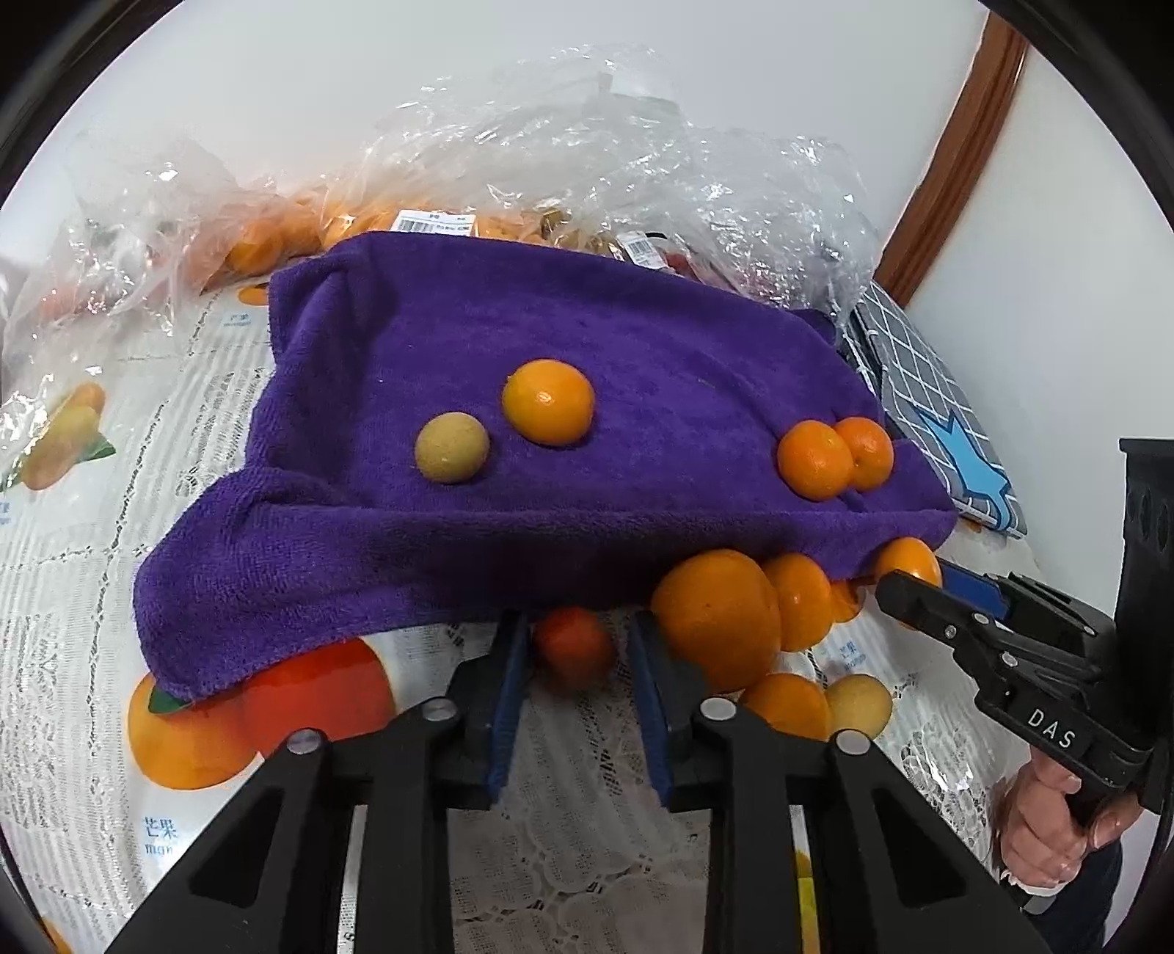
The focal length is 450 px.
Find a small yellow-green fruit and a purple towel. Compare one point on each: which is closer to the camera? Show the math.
Small yellow-green fruit: pixel (454, 442), depth ≈ 13.7 cm
Purple towel: pixel (328, 538), depth ≈ 9.0 cm
Depths: 9.0 < 13.7
Closer to the camera: purple towel
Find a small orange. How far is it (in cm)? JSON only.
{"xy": [813, 459], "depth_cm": 18.9}
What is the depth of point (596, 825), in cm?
9.7
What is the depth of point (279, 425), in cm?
10.5
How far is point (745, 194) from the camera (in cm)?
30.5
